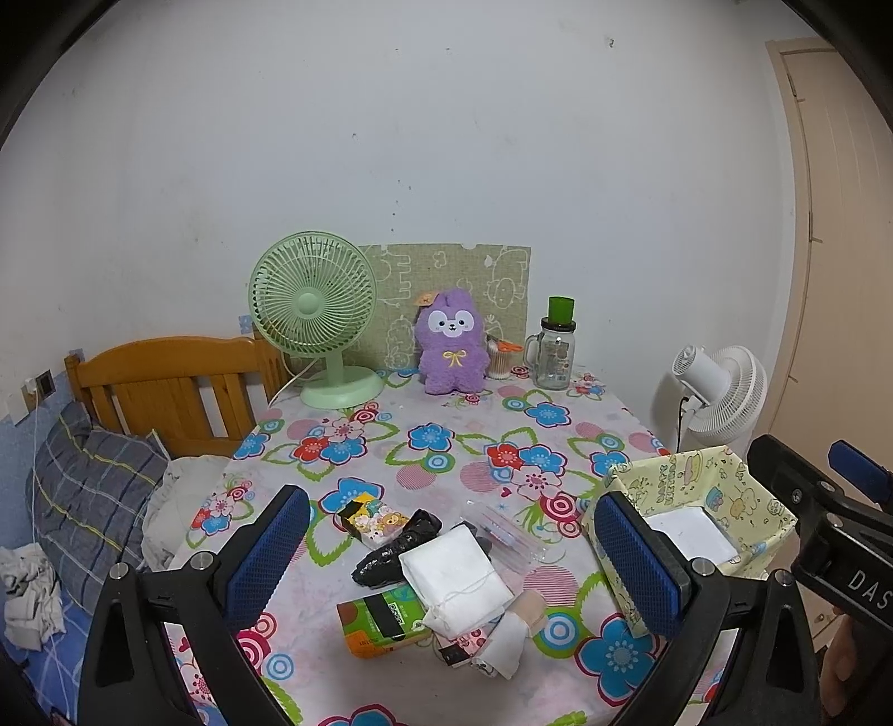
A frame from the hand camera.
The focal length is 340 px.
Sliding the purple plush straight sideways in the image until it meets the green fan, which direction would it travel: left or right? left
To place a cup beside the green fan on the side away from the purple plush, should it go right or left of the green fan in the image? left
